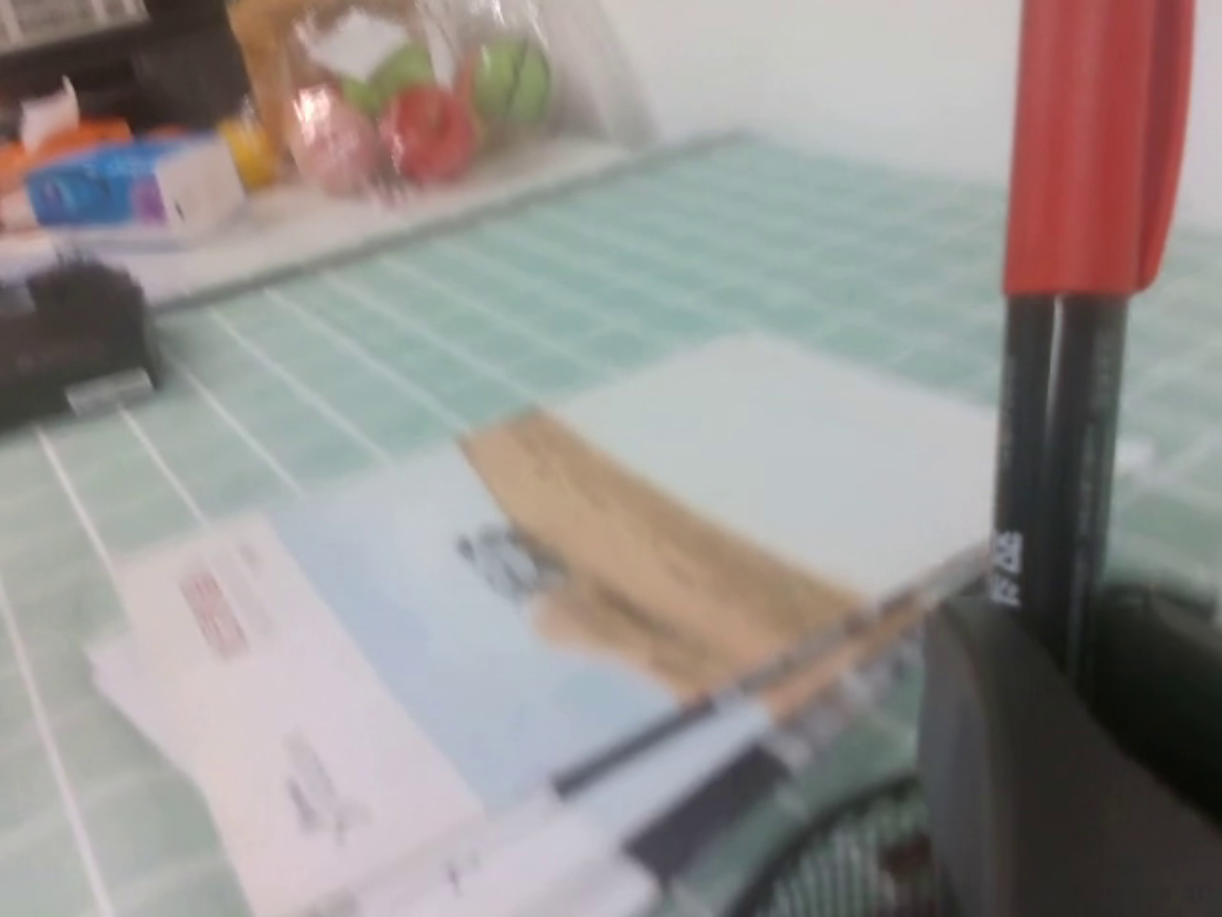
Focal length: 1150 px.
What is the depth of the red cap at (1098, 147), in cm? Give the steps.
Real size ≈ 1.6 cm
Endpoints: (1013, 141), (1181, 153)
Size in pixels = √((1181 − 1013)² + (153 − 141)²) = 168 px
Distance from the camera = focal length × real size ÷ size in pixels = 1150 × 1.6 ÷ 168 = 11.0 cm
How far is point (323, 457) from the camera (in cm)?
51.8
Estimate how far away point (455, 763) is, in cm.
32.0
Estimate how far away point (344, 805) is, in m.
0.311
